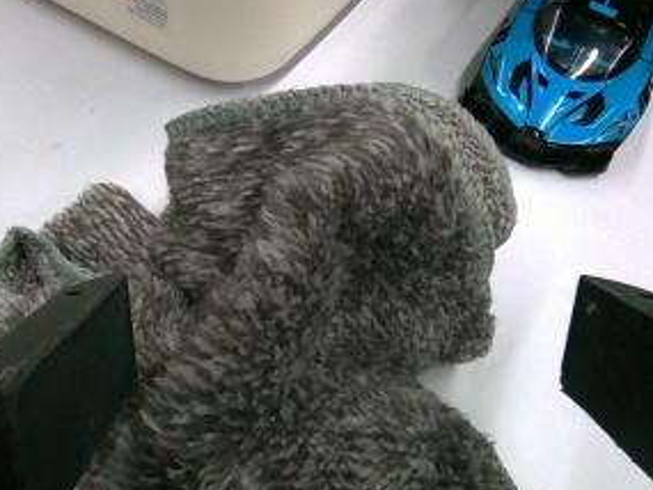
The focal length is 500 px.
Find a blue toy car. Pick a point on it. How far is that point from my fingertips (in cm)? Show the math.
Where the fingertips would meet: at (347, 296), depth ≈ 11.4 cm
Blue toy car: at (560, 90), depth ≈ 19.8 cm
Forward = object depth − fingertip depth = 19.8 − 11.4 = 8.4 cm
Right of the fingertips ≈ 9.2 cm
Down from the fingertips ≈ -7.7 cm
Straight-line distance = √(forward² + right² + down²) = √(8.4² + 9.2² + (-7.7)²) = 14.6 cm
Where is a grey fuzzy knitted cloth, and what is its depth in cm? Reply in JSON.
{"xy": [305, 269], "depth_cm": 8.4}
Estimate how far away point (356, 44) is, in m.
0.23
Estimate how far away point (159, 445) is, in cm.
7.6
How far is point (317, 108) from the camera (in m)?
0.11
